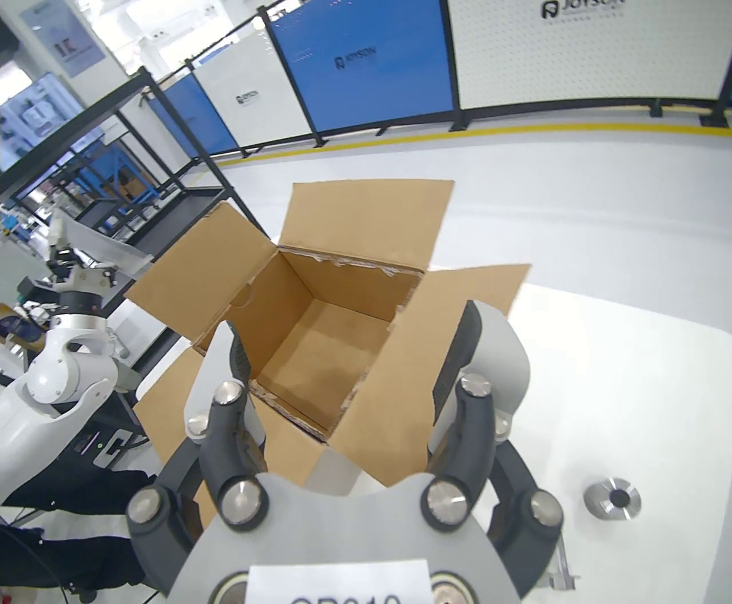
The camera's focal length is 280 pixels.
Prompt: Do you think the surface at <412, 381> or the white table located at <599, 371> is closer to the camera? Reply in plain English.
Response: The surface at <412, 381> is closest.

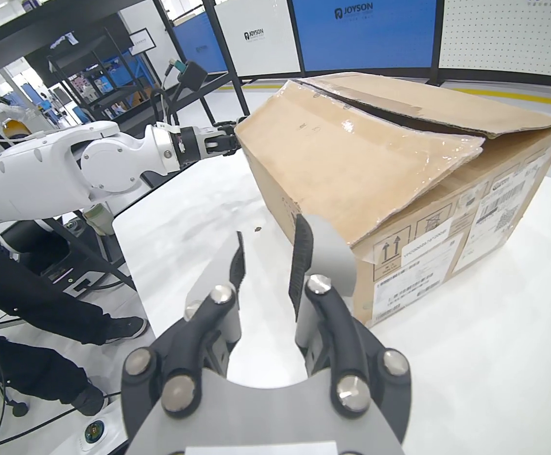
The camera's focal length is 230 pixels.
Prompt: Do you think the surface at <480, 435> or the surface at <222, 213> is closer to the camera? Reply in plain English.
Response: The surface at <480, 435> is closest.

